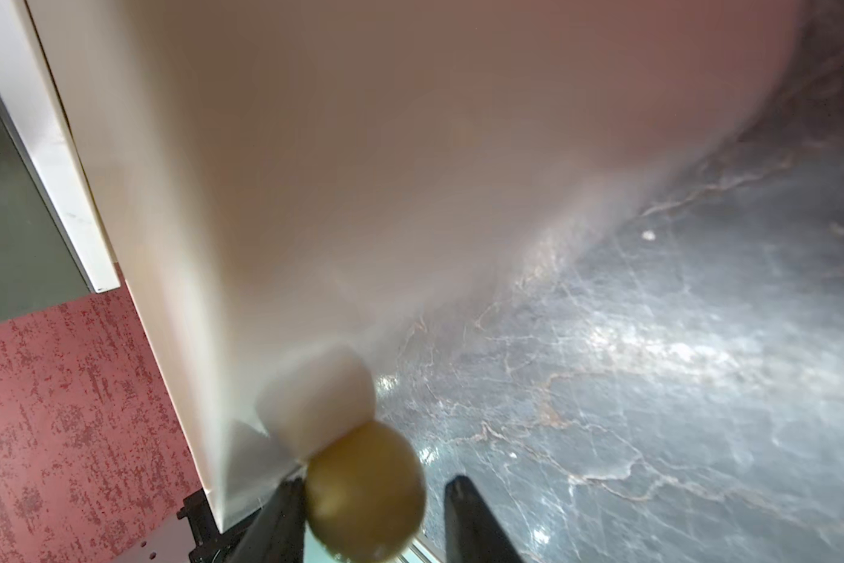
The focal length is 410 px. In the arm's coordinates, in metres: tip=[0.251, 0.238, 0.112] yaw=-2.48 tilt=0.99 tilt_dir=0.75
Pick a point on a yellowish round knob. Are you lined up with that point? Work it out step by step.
Yellowish round knob: pixel (365, 497)
Where the gripper would land if lowered straight down: (370, 502)
Gap right in the image ≈ 0.003 m
Gap up in the image ≈ 0.009 m
Image right, in the arm's axes = (cos(yaw), sin(yaw)) = (cos(-2.48), sin(-2.48)) = (-0.789, -0.614)
Image up, in the arm's axes = (-sin(yaw), cos(yaw)) = (0.614, -0.789)
Move = gap right × image right + gap up × image up = 0.003 × (-0.789, -0.614) + 0.009 × (0.614, -0.789) = (0.003, -0.009) m
Target = tip + move = (0.251, 0.238) + (0.003, -0.009) = (0.254, 0.229) m
Distance to move = √(0.003² + (-0.009)²) = 0.009 m
Lined up (within 0.02 m)? 0.009 < 0.02, so yes
